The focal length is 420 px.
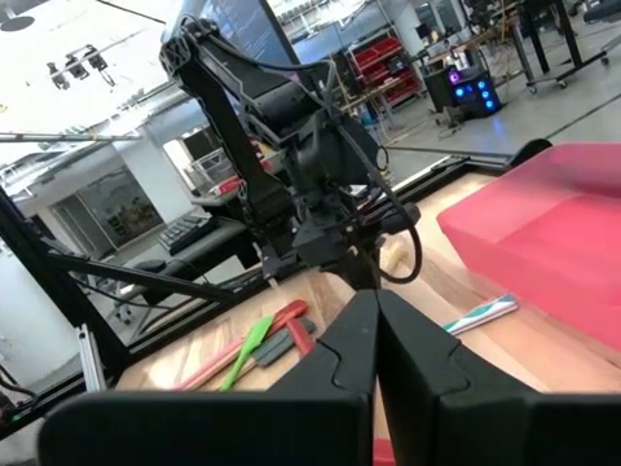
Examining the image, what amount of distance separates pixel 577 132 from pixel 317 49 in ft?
11.774

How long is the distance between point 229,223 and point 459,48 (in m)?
4.578

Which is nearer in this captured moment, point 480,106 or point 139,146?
point 480,106

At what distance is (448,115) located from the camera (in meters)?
5.012

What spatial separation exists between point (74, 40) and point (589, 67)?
5616mm

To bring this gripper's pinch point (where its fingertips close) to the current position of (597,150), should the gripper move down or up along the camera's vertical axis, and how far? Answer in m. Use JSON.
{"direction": "up", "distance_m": 0.108}

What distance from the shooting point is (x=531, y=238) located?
46.1 cm

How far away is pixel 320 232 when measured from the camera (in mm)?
433

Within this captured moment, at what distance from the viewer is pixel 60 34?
4.702 metres

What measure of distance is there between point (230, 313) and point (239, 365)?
219 millimetres

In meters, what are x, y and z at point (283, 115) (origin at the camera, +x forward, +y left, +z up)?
(0.469, 0.029, 0.130)

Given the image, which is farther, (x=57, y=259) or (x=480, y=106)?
(x=480, y=106)

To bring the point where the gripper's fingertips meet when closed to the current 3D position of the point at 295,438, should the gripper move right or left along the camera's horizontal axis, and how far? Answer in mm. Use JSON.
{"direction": "left", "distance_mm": 19}

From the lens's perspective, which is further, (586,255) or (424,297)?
(424,297)

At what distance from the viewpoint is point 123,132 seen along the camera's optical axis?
515.0cm

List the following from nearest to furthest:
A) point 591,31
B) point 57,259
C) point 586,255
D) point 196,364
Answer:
point 586,255 → point 196,364 → point 57,259 → point 591,31

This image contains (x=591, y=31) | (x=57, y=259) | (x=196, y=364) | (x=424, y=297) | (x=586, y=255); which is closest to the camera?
(x=586, y=255)

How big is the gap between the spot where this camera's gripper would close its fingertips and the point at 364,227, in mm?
365

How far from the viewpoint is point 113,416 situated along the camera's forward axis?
35 millimetres

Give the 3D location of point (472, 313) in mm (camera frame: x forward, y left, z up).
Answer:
(385, -153, -76)

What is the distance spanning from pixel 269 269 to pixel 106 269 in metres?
0.272

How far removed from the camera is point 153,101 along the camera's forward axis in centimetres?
517.4

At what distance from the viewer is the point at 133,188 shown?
5284 mm

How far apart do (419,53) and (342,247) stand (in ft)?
18.389

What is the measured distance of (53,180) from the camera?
498.0cm

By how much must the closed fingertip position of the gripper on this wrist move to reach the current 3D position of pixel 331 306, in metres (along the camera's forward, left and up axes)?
(0.464, -0.013, -0.081)

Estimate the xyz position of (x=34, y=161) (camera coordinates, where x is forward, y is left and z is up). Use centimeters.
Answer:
(488.5, 310.2, 80.8)
